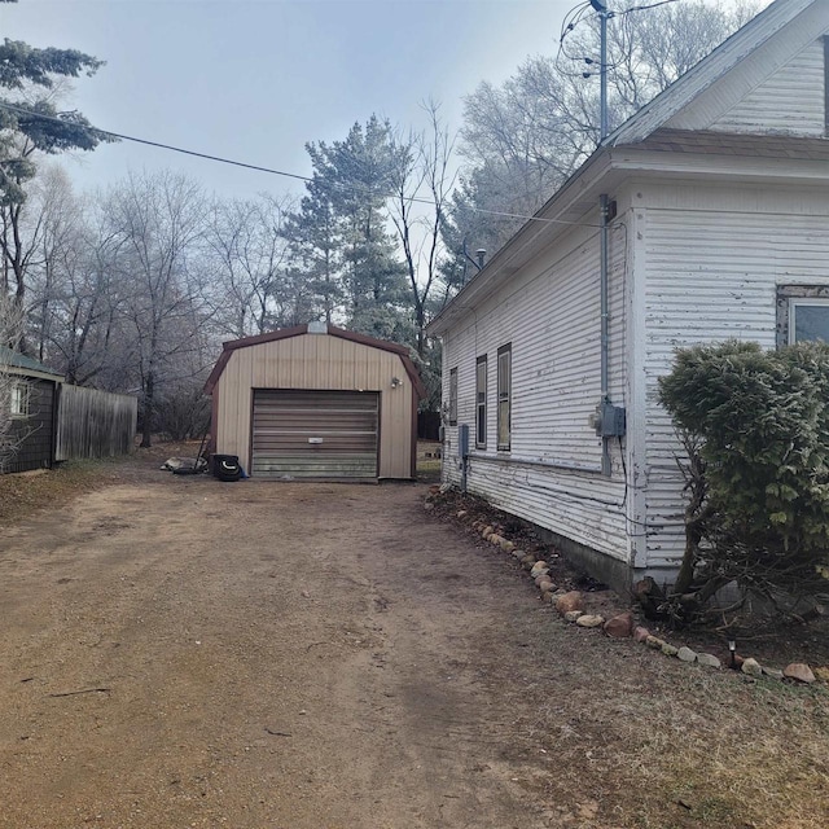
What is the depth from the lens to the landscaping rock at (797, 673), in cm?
399.3
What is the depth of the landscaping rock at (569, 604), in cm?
535.9
